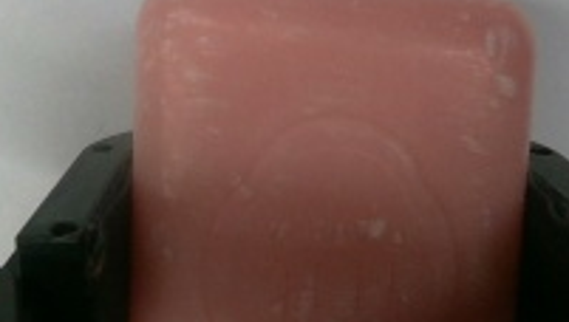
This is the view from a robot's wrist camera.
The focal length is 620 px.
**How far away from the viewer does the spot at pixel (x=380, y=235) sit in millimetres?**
68 millimetres

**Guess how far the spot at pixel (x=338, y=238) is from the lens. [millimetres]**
67 millimetres

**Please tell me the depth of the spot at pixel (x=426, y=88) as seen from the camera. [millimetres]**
67 millimetres

